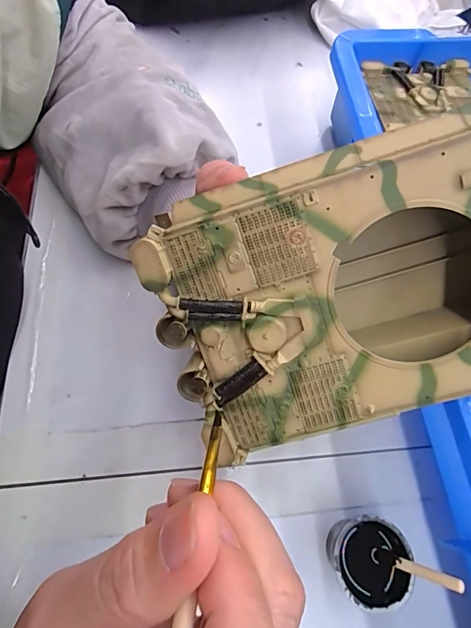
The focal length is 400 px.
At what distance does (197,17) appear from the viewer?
0.375 metres

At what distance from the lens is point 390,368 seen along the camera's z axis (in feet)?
0.484

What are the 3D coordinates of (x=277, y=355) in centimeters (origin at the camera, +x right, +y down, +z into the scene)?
(1.5, 1.4, 14.5)

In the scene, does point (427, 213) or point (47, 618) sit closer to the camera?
point (47, 618)

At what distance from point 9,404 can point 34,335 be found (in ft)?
0.146

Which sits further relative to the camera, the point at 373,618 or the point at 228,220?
the point at 373,618

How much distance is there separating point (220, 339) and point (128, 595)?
0.236 feet

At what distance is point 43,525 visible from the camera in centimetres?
23.4

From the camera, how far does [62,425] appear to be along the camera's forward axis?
0.250 meters

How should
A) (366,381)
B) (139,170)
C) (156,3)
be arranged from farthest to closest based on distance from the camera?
(156,3), (139,170), (366,381)

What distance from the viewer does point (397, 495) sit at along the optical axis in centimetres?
25.0

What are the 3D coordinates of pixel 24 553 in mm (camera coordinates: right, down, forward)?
(-113, 125, 231)

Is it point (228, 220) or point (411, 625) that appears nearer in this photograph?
point (228, 220)

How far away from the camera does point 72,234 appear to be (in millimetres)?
290

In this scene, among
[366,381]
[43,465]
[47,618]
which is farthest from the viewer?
[43,465]

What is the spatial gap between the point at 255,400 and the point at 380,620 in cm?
16.2

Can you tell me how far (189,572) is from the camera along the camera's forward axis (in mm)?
95

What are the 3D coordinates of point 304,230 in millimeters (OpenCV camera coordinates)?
(23, -28, 130)

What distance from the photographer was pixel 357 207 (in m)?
0.127

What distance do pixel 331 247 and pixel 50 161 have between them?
232 mm

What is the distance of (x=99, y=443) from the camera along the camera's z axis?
9.80 inches

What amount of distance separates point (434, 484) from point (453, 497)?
0.010 meters

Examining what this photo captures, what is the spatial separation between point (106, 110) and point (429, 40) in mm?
245
